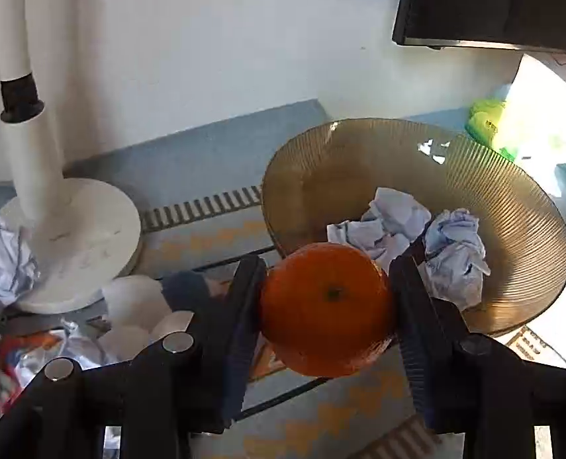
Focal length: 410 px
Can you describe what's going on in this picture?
A black gripper holds an orange fruit in front of a brownish see-through bowl with crumpled paper in it, on a table covered with a patterned cloth.
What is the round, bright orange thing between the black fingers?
An orange or similar citrus fruit
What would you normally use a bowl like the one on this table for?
Holding food or small items
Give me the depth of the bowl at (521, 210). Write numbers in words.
Thirty-five centimetres
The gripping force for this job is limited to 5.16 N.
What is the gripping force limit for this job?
5.16 N
